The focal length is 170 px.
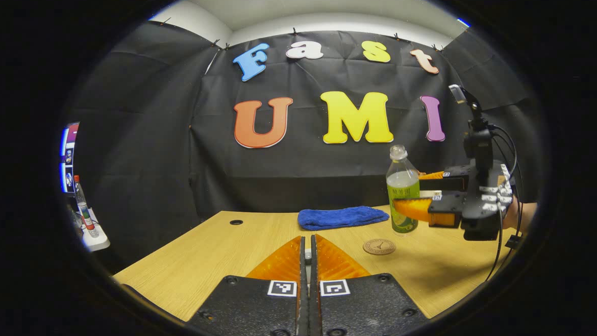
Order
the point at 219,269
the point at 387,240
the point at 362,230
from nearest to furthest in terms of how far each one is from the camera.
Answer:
the point at 219,269 < the point at 387,240 < the point at 362,230

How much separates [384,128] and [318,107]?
34.2 cm

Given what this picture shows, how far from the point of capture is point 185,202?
0.67 metres

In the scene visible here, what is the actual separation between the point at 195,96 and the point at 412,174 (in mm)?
1098

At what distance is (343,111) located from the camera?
27.99 inches

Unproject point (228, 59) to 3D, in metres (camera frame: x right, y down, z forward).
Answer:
(-0.499, -0.861, 0.811)

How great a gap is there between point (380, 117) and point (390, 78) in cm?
32.3

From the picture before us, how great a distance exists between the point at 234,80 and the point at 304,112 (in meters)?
0.52

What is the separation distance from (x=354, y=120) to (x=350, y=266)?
736 millimetres

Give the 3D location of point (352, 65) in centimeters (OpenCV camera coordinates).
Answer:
(30.1, -67.5, 71.6)

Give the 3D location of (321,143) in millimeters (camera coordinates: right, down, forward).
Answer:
(104, -128, 721)

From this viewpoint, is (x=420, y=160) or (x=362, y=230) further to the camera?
(x=420, y=160)

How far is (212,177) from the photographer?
2.490ft

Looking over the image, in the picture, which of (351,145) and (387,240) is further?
(351,145)

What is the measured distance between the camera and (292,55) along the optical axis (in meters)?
0.77

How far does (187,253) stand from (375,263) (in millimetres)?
469

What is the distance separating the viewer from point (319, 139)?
723mm

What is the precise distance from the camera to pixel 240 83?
2.630 feet

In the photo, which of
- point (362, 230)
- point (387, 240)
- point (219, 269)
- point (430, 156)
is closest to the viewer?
point (219, 269)

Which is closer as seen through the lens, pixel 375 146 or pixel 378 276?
pixel 378 276

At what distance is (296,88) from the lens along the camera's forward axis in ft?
2.50

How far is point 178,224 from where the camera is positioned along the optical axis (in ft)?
1.97

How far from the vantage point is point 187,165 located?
71.7cm
